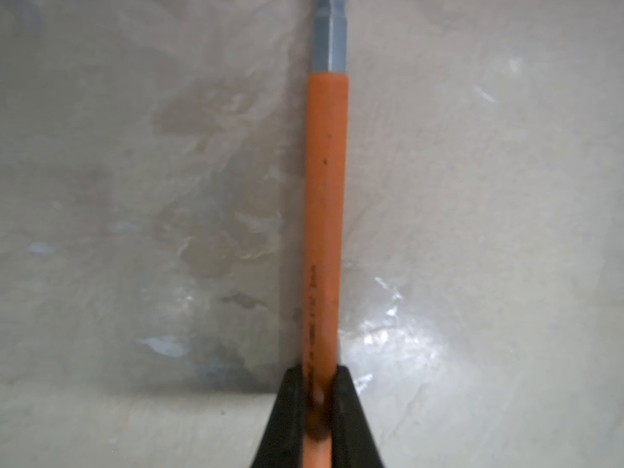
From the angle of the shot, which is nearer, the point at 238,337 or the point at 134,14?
the point at 134,14

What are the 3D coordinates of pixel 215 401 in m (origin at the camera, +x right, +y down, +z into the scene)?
(-0.032, 0.052, 0.100)

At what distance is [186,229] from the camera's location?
8.3 centimetres

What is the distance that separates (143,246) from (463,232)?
9.6 cm

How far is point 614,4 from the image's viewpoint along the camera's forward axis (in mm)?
78

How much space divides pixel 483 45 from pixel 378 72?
0.03 m

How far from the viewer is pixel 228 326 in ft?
0.30

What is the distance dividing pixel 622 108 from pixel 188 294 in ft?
0.47

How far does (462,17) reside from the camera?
75 millimetres

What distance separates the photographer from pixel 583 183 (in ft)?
0.30

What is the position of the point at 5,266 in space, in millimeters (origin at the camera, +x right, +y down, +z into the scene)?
(-85, 8, 82)

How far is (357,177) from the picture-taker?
3.30 inches

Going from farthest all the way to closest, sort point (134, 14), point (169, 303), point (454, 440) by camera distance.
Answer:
1. point (454, 440)
2. point (169, 303)
3. point (134, 14)

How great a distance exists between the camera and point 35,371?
91 millimetres

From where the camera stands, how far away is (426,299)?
9.7 centimetres

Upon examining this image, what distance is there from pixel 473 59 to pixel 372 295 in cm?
7.0

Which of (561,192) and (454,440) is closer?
(561,192)

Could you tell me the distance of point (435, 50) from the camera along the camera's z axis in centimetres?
7.7

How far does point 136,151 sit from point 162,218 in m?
0.02

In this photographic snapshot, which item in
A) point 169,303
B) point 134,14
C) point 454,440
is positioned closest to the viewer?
point 134,14

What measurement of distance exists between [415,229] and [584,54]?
67mm

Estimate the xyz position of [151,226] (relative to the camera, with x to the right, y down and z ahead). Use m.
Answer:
(-0.045, -0.002, 0.082)
